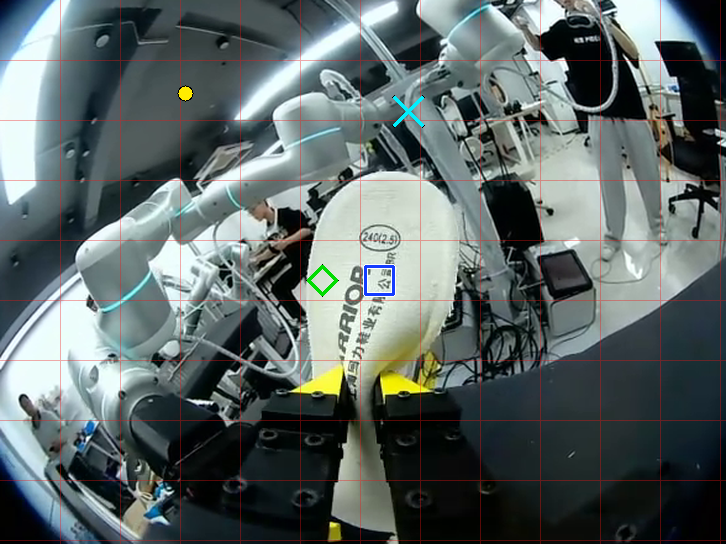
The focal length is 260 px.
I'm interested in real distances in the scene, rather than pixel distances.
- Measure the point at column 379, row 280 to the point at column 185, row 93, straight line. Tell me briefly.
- I'd say 3.949m.
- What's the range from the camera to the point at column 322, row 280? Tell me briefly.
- Estimated at 0.115m.
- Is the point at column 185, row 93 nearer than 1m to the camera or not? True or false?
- False.
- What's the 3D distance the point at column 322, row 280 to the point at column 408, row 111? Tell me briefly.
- approx 0.800m
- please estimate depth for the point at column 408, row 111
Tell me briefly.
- Depth: 0.707m.
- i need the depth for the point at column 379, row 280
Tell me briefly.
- Depth: 0.105m.
